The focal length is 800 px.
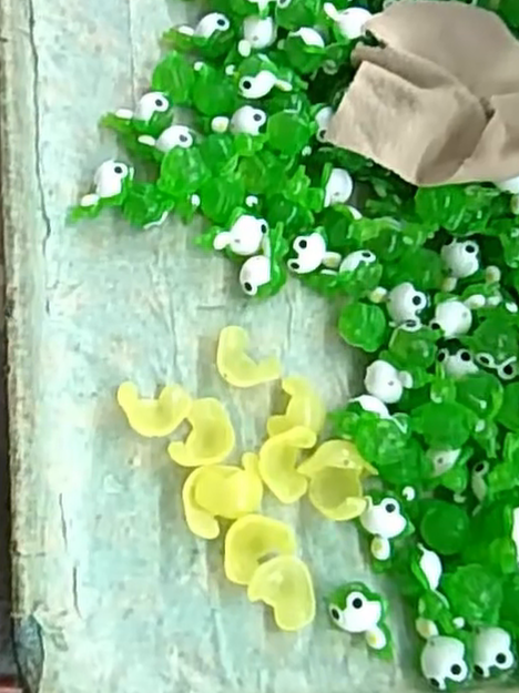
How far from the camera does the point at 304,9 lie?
0.283 metres

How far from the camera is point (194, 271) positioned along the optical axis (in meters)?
0.281

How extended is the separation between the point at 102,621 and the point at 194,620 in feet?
0.093

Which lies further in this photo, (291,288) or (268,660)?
(291,288)

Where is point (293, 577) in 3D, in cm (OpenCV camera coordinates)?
(1.0, 7.1, 25.8)

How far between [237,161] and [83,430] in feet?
0.351

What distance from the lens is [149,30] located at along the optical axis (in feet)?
0.981

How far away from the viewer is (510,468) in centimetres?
26.0

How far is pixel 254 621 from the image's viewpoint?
26.0 cm

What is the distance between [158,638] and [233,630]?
2.4 centimetres

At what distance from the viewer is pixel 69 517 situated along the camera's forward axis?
0.254 meters

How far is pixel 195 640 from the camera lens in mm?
255

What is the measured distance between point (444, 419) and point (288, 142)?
10.8 centimetres

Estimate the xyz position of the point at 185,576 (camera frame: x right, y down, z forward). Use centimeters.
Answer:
(-2.4, 7.2, 25.9)

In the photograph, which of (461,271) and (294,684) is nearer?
(294,684)

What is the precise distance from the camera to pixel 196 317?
10.90 inches

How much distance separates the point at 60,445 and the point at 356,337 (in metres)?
0.104

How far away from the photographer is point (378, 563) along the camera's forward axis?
0.266 meters

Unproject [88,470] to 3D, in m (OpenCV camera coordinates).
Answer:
(-0.055, 0.040, 0.259)

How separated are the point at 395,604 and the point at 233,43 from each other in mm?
203

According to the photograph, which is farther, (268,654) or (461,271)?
(461,271)
